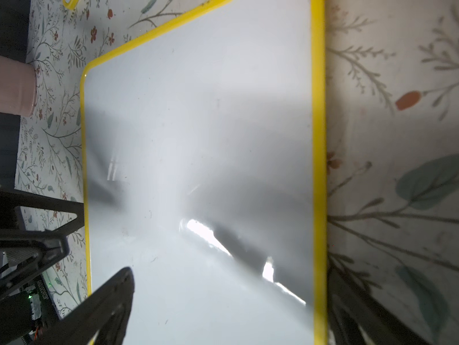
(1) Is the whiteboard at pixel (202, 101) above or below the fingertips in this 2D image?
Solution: above
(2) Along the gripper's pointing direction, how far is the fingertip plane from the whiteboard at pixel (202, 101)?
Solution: approximately 6.8 cm
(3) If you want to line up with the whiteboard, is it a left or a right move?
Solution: left
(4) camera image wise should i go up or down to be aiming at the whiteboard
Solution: up
